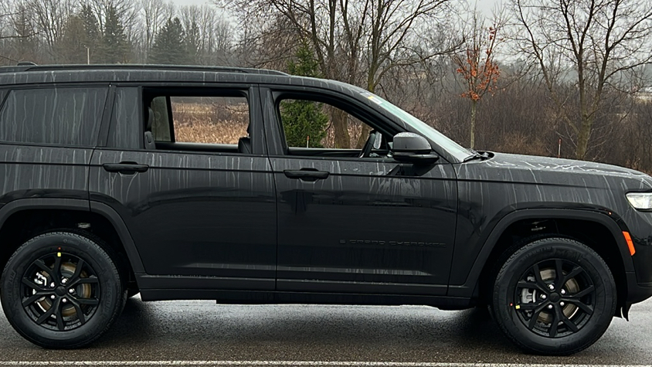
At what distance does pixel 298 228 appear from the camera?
5.41 meters

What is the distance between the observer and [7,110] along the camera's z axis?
5562 mm

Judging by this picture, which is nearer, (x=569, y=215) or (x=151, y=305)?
(x=569, y=215)

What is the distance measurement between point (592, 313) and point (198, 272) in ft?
8.95

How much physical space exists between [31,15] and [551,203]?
46.5m

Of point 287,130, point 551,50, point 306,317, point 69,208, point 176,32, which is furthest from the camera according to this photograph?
point 176,32

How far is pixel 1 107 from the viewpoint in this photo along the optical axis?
5.57 meters

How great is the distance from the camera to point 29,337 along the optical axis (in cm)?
541

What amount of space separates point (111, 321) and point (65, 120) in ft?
4.78

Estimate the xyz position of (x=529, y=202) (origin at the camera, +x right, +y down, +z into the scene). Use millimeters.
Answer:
(1362, 129, 5462)

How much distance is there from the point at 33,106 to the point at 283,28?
22625mm

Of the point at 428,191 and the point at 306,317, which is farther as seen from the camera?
the point at 306,317

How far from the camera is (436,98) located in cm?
3168

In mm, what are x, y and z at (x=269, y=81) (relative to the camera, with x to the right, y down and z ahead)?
(-397, -713, 5644)

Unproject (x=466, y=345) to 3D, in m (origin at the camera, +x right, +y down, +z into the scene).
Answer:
(1.03, 1.19, 5.87)

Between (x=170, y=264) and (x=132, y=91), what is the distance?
4.11 feet

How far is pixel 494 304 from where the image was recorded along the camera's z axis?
5.52 m

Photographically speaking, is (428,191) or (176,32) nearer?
(428,191)

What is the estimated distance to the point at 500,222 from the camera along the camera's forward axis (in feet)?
17.9

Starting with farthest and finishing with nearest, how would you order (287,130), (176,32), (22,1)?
(176,32) > (22,1) > (287,130)

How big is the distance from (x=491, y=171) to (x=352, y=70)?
75.0 ft

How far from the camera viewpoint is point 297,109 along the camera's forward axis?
20.4 meters

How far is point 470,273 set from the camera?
18.0 feet
